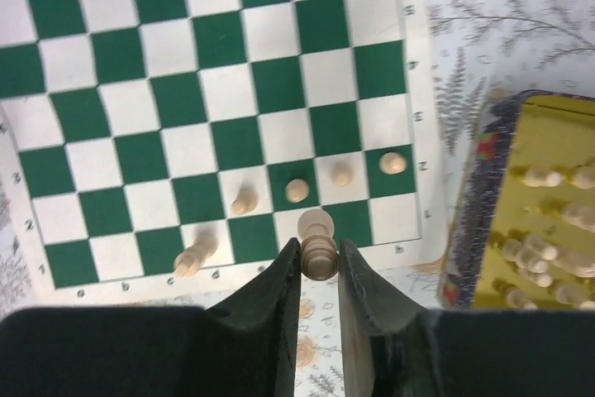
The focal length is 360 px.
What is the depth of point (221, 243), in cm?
28.1
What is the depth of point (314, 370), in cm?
30.3
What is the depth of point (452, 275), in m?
0.27
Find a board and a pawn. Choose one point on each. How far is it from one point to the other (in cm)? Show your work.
Board: pixel (155, 105), depth: about 26.2 cm
Pawn: pixel (393, 163), depth: about 26.1 cm
Gap across the image: about 18.0 cm
Depth gap = 26.2 - 26.1 = 0.1 cm
Straight-line distance = sqrt(gap across the image^2 + depth gap^2) = sqrt(18.0^2 + 0.1^2) = 18.0 cm
